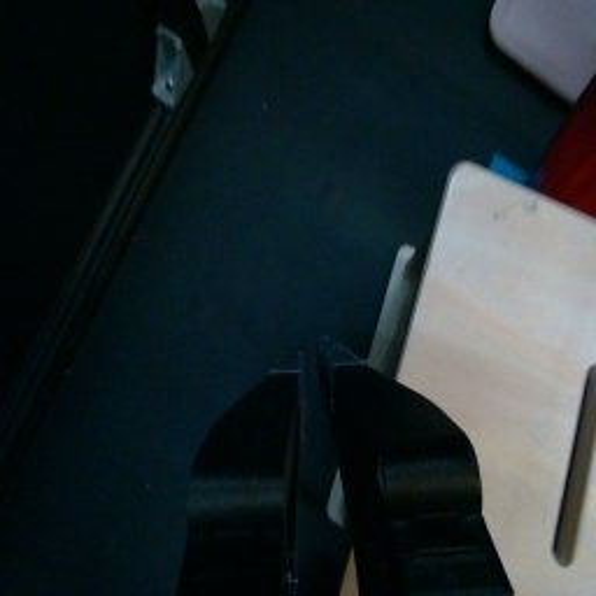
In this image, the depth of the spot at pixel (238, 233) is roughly 12 inches.
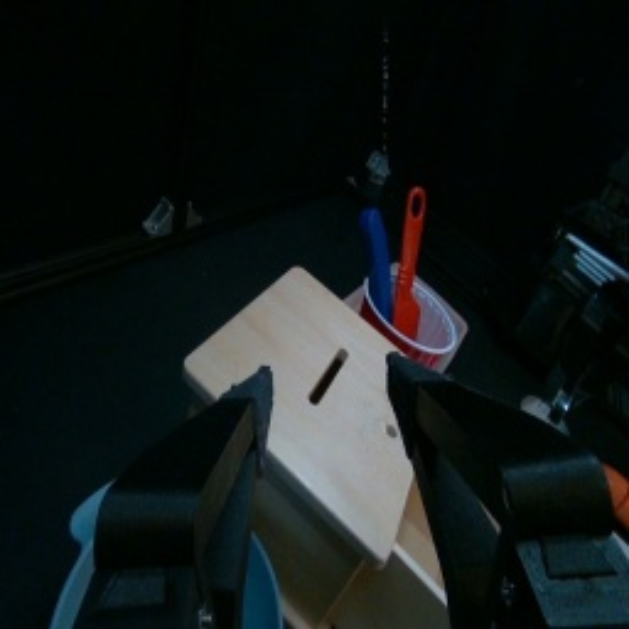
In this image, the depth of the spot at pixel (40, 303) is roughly 15 inches.
